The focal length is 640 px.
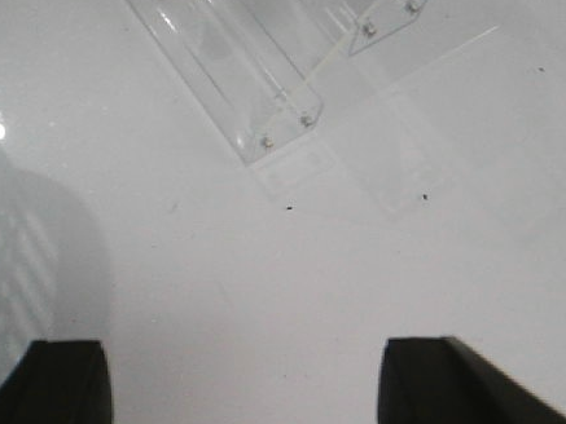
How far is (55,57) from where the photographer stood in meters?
0.409

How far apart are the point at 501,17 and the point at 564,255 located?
0.612ft

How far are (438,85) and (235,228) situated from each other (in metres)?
0.181

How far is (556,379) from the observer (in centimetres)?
38.4

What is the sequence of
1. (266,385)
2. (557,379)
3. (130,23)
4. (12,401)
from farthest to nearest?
1. (130,23)
2. (557,379)
3. (266,385)
4. (12,401)

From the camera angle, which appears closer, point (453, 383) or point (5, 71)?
point (453, 383)

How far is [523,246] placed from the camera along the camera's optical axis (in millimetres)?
416

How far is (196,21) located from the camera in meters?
0.442

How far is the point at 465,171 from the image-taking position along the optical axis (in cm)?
43.0

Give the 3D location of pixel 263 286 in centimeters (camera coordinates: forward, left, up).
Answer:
(37.4, 1.1, -4.4)

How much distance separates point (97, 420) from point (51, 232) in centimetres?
28.1

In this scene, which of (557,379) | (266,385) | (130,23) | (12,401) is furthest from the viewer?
(130,23)

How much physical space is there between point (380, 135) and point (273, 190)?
0.278 feet

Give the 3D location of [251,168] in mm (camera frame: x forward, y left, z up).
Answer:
(403, 20, 28)

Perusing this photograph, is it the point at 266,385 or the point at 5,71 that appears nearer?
the point at 266,385

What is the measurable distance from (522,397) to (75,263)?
306mm

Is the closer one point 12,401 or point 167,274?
point 12,401

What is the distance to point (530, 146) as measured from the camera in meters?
0.447

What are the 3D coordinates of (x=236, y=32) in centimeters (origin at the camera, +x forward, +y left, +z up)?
(44.5, 3.3, 12.5)

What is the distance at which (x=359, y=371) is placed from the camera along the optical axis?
1.195ft

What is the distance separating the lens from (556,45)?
1.602ft

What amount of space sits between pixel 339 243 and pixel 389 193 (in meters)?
0.049

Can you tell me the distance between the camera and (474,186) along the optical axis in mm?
427
